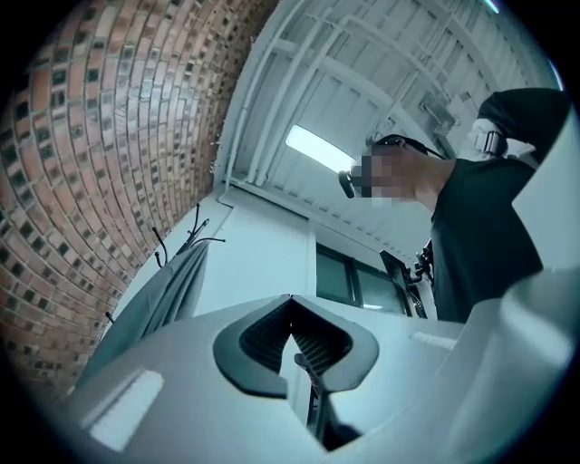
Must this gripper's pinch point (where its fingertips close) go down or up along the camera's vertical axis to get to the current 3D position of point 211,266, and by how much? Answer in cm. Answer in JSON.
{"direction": "down", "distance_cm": 23.0}

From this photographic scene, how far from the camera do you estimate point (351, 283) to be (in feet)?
6.658

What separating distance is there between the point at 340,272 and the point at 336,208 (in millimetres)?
1046

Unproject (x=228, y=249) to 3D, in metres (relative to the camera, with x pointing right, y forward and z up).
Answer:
(-0.525, 1.130, -0.167)

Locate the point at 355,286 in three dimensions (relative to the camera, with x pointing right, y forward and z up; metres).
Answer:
(1.048, 1.937, -0.887)

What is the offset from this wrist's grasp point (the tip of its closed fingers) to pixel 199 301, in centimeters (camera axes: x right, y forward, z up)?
(-61.2, 66.0, -42.8)

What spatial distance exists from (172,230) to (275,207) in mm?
1231

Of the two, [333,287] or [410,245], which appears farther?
[410,245]

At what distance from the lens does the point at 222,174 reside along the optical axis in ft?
5.094

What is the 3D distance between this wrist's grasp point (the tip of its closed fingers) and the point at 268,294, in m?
1.039

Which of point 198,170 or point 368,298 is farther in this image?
point 368,298

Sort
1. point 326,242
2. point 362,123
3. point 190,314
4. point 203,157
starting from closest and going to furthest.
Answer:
point 190,314 < point 203,157 < point 362,123 < point 326,242

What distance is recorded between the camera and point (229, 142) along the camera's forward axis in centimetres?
128.8

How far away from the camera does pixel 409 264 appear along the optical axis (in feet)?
8.334

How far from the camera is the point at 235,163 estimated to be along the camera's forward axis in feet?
5.568

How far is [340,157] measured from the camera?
1.098m

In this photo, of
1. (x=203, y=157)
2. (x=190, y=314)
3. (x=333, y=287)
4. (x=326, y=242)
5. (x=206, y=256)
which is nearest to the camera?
(x=190, y=314)

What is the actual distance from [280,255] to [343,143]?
147.1cm

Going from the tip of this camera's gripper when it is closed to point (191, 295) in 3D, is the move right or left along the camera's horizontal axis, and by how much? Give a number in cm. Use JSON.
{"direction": "left", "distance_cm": 33.1}

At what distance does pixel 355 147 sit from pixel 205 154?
1.611 m

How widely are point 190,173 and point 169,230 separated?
0.508 meters

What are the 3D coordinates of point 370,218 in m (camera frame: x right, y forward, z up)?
(1.323, 2.035, 0.192)

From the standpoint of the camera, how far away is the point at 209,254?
3.350ft

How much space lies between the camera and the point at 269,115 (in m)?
1.050

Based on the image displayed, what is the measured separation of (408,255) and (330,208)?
230.0cm

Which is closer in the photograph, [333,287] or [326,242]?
[333,287]

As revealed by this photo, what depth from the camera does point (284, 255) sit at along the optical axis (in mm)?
1364
